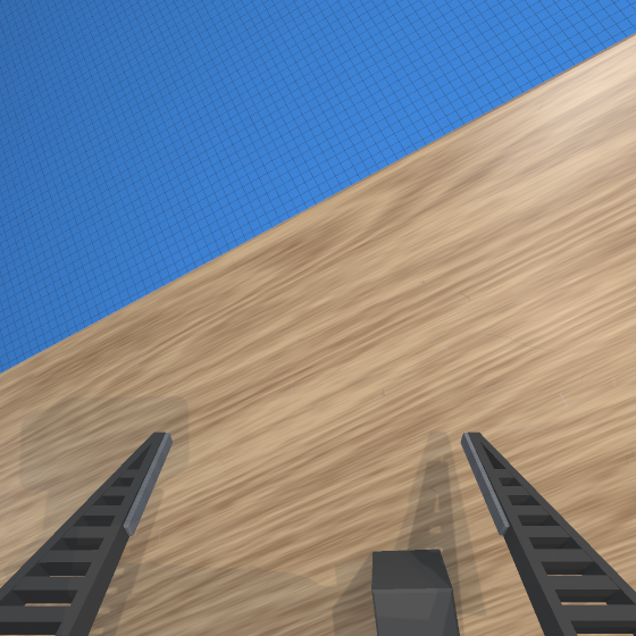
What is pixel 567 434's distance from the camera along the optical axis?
12.5 cm

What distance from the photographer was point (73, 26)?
1401mm

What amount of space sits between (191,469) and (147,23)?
5.879 feet

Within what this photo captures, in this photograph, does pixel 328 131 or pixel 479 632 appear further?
pixel 328 131

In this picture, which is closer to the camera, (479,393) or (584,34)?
(479,393)

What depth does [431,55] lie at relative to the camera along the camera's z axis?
1118 mm

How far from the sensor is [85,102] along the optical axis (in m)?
1.337

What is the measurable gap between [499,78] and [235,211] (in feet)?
3.010

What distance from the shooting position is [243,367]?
0.489 feet

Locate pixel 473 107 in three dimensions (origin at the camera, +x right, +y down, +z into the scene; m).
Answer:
(0.476, -0.647, 1.071)

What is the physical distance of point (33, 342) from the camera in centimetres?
123.1

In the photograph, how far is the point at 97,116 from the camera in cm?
131.9

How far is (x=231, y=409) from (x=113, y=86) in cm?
166.7

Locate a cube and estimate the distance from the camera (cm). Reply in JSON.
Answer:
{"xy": [412, 594], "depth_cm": 10.5}

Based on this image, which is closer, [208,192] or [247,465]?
[247,465]

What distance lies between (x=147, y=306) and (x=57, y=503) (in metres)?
0.096

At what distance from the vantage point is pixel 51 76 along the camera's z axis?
1.385 meters

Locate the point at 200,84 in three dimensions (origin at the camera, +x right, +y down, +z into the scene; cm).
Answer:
(-42.4, -84.2, 125.7)
